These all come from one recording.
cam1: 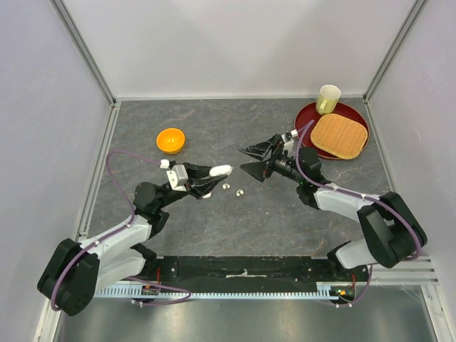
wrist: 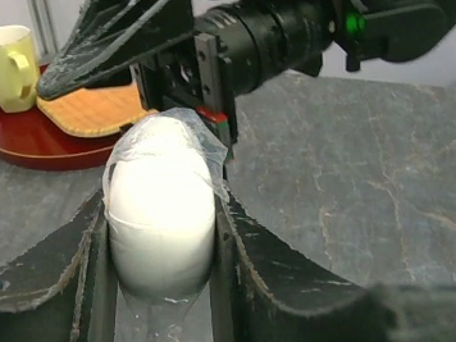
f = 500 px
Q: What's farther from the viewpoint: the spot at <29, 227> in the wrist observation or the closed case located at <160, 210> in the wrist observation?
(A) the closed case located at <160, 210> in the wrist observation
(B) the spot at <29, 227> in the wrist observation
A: (B)
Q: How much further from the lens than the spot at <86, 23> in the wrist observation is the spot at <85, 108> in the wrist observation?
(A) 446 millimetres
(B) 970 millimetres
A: (A)
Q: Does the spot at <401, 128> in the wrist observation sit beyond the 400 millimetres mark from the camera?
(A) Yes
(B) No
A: (A)
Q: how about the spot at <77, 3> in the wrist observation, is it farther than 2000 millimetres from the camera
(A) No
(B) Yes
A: (A)
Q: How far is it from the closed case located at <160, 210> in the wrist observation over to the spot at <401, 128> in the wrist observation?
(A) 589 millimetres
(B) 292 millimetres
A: (A)
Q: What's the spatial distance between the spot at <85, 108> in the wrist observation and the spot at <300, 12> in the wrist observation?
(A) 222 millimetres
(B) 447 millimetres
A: (B)
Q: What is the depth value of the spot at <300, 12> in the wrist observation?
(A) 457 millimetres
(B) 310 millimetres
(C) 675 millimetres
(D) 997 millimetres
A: (B)
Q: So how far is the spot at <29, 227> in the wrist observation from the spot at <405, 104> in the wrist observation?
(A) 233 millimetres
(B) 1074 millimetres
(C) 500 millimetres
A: (C)
